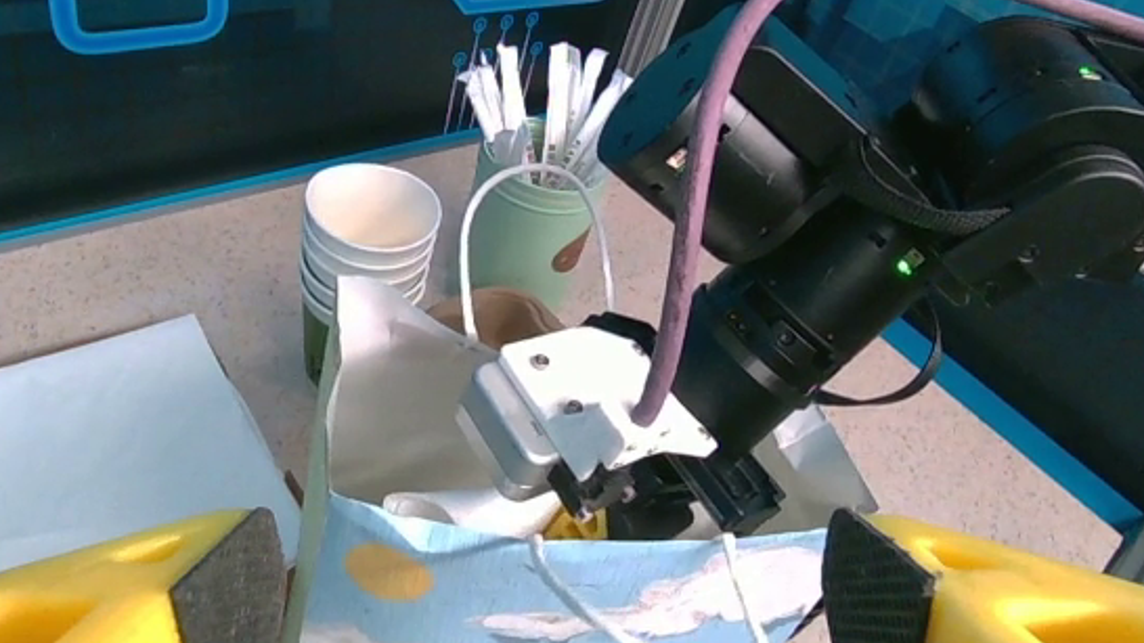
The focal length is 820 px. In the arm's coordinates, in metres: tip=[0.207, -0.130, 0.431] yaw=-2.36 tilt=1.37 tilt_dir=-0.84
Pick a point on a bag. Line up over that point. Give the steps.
Bag: pixel (438, 637)
Going straight down, the gripper lands: below the image
Offset right in the image ≈ 0.008 m
Offset up in the image ≈ 0.069 m
Image right, in the arm's axes = (cos(yaw), sin(yaw)) = (cos(-2.36), sin(-2.36)) = (-0.710, -0.704)
Image up, in the arm's axes = (-sin(yaw), cos(yaw)) = (0.704, -0.710)
Move = offset right · image right + offset up · image up = 0.008 · (-0.710, -0.704) + 0.069 · (0.704, -0.710) = (0.043, -0.055) m
Goal = tip + move = (0.207, -0.130) + (0.043, -0.055) = (0.250, -0.185) m
Length of the move = √(0.043² + (-0.055)²) = 0.070 m
Lined up to begin with (within 0.02 m)? 0.070 ≥ 0.02, so no
